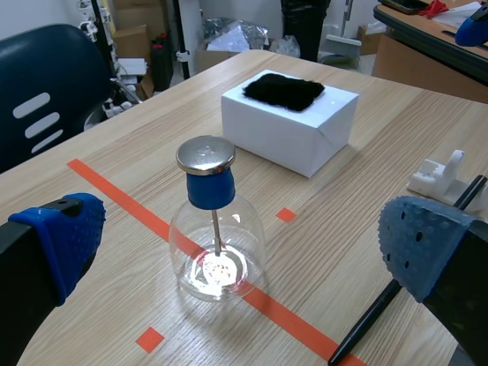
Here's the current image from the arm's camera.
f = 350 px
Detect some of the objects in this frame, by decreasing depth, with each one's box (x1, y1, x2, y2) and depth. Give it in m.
- cardboard box: [357, 26, 385, 56]; 2.407 m
- cardboard box: [136, 73, 154, 101]; 2.249 m
- cardboard box: [113, 25, 151, 63]; 2.207 m
- cardboard box: [196, 43, 239, 72]; 2.160 m
- white plastic part: [79, 21, 98, 42]; 1.713 m
- white plastic part: [176, 51, 190, 63]; 1.347 m
- black furry cloth: [244, 73, 325, 112]; 0.468 m
- white box: [221, 70, 358, 177]; 0.446 m
- white plastic part: [408, 150, 488, 212]; 0.415 m
- clear glass jar: [169, 194, 265, 302]; 0.309 m

